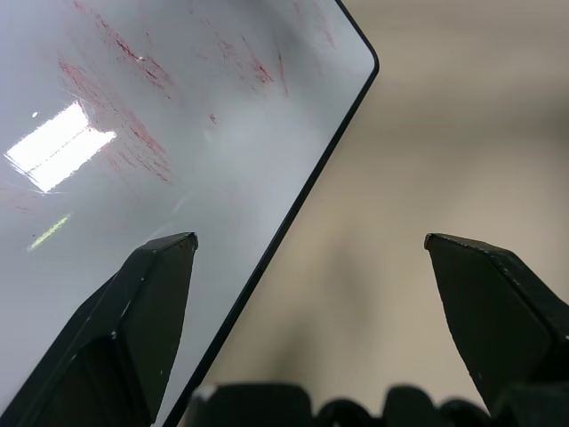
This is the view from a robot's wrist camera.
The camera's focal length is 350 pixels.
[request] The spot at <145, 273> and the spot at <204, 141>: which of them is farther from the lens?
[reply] The spot at <204, 141> is deeper.
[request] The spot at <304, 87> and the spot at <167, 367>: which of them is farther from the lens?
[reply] The spot at <304, 87> is deeper.
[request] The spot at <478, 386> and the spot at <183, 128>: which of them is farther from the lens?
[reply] The spot at <183, 128> is deeper.
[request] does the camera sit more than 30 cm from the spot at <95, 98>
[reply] No.
